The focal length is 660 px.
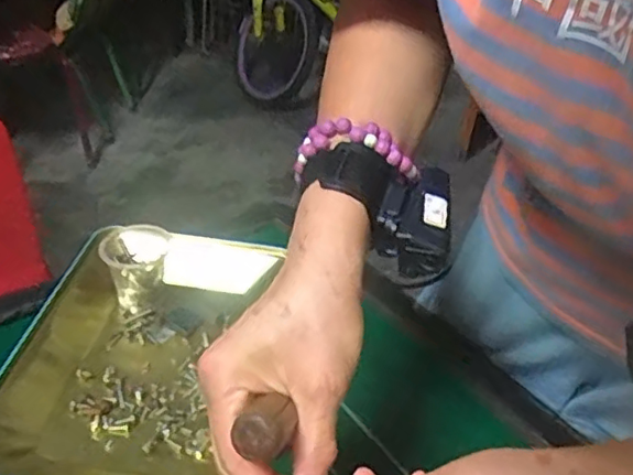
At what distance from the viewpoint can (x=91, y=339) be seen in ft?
1.962

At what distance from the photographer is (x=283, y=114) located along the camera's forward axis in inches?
96.39

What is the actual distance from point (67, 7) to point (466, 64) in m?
1.987

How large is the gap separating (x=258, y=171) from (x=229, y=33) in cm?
80.9

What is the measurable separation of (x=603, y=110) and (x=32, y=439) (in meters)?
0.455

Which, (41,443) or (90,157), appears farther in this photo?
(90,157)

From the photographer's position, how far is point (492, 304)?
0.596m

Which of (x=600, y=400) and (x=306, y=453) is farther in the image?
(x=600, y=400)

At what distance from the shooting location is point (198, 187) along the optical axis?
2215 mm

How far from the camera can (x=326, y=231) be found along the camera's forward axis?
36.2 centimetres

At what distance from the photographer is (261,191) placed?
7.484ft

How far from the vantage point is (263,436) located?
30.6 cm

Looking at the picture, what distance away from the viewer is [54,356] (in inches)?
22.48

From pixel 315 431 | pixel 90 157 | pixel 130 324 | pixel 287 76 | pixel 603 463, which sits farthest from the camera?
pixel 287 76

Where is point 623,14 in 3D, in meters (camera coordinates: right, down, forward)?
(0.121, -0.087, 0.260)

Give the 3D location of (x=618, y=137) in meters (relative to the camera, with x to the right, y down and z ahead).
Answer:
(0.138, -0.046, 0.302)

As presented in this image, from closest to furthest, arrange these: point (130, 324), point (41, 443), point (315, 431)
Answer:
point (315, 431) → point (41, 443) → point (130, 324)

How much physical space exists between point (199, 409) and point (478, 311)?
27.1 cm

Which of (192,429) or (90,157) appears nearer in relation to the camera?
(192,429)

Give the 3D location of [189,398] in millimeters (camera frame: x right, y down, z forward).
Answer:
(-105, 134, 551)

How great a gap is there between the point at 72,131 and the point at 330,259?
6.679ft

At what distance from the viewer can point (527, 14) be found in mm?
293

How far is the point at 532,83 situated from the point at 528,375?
37.6 centimetres
